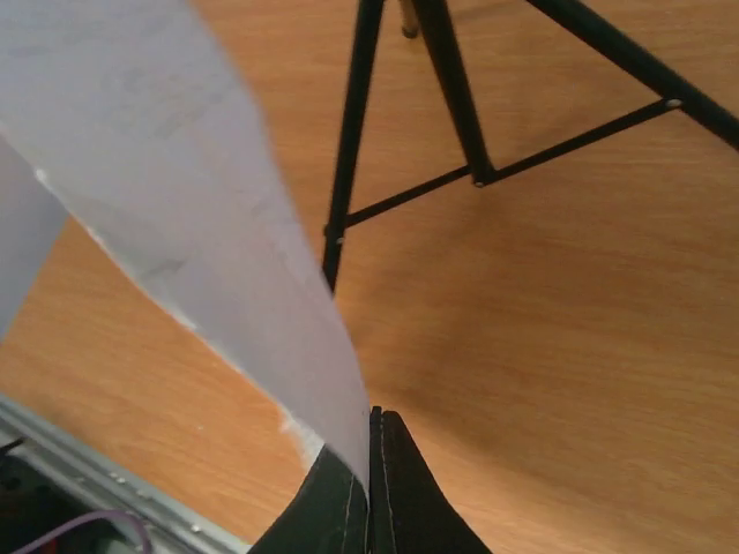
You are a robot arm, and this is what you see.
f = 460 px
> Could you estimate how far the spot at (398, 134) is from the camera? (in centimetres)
Maybe 46.8 cm.
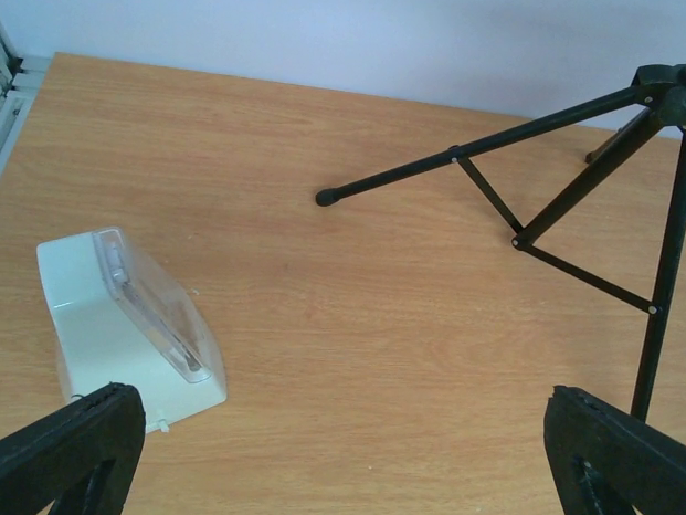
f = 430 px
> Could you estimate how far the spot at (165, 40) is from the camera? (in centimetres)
Maybe 51.4 cm.
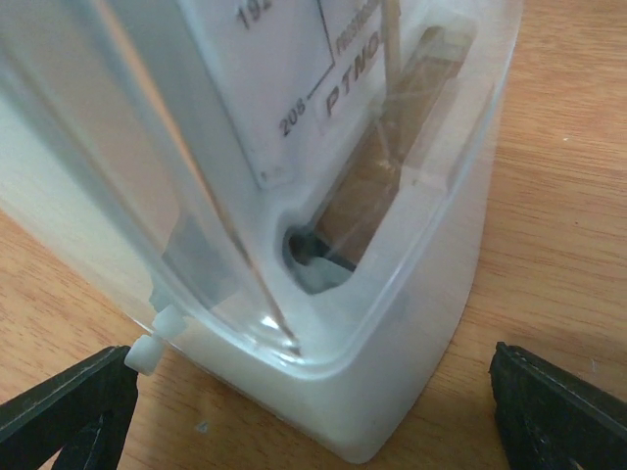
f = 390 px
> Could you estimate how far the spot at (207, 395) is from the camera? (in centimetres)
Maybe 10.6 cm.
